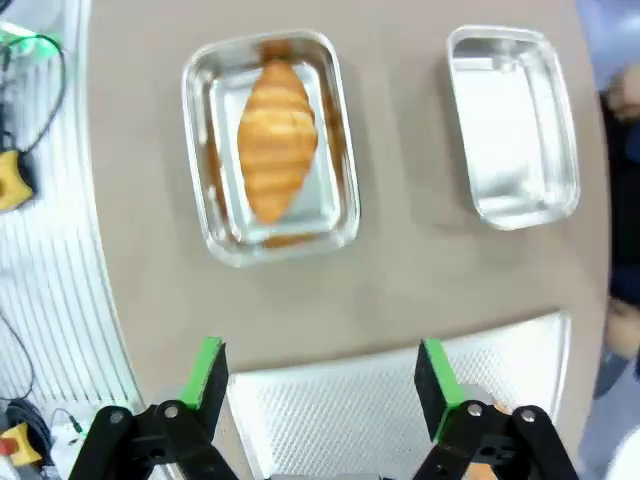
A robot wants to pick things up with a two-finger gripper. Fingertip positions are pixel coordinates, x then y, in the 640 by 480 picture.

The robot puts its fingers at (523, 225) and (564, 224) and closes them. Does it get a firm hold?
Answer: No

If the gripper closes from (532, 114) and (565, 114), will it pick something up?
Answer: Yes

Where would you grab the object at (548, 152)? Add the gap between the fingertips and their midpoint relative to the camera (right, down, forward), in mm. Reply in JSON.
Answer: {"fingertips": [[435, 166], [474, 156]], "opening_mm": 42, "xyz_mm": [125, -80, 314]}

